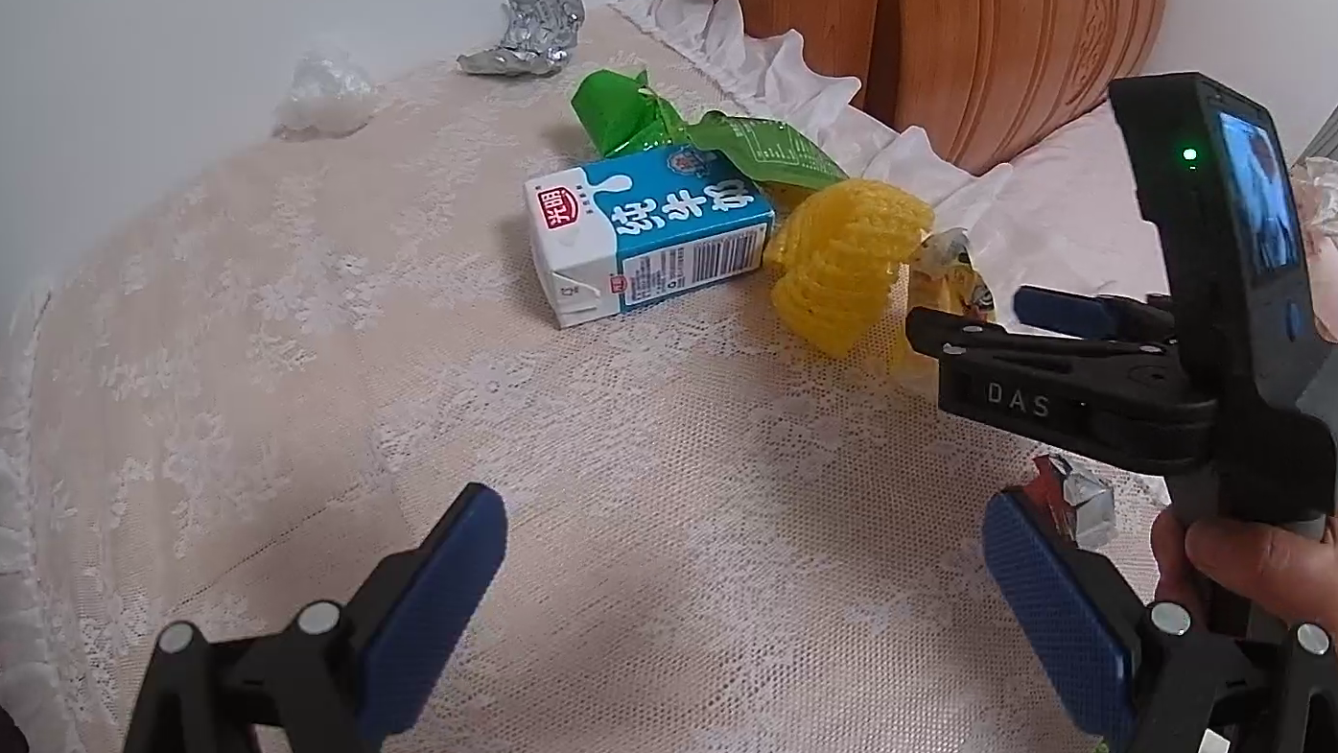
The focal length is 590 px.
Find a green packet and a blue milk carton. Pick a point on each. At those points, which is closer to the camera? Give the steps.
Green packet: at (622, 116), depth ≈ 29.5 cm
Blue milk carton: at (628, 232), depth ≈ 24.8 cm
Comparison: 24.8 < 29.5
Answer: blue milk carton
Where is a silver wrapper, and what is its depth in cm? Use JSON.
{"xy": [538, 42], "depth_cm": 38.9}
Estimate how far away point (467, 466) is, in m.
0.22
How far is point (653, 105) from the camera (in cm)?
30.6
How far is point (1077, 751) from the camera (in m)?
0.18
